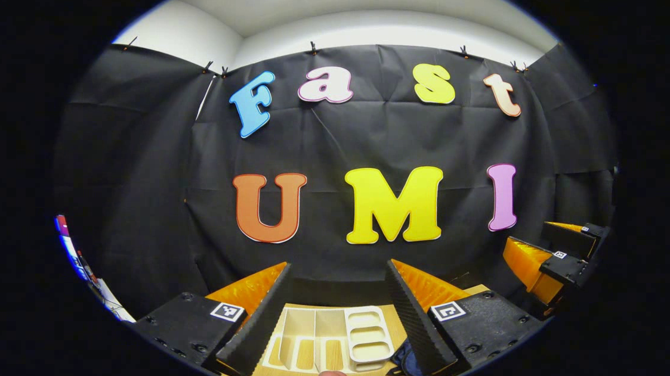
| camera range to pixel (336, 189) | 681mm |
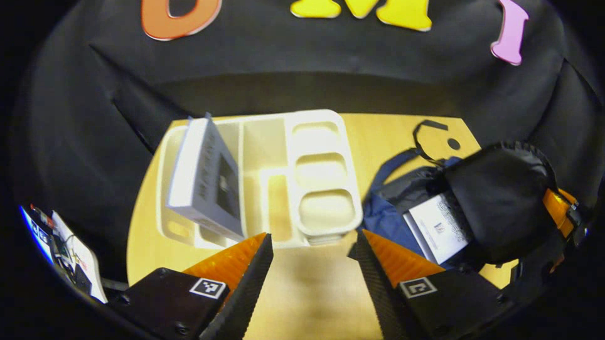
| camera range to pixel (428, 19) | 277mm |
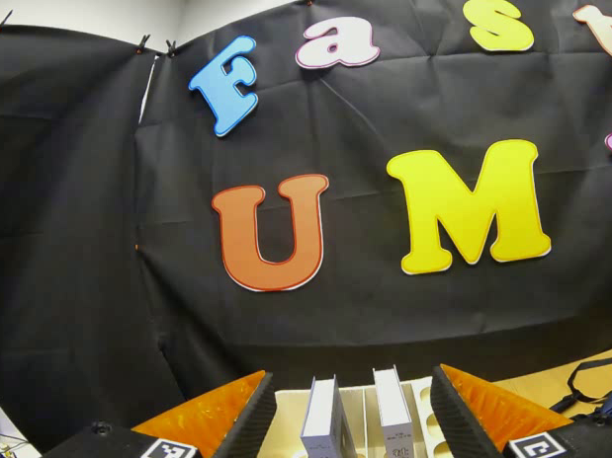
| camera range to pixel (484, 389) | 104mm |
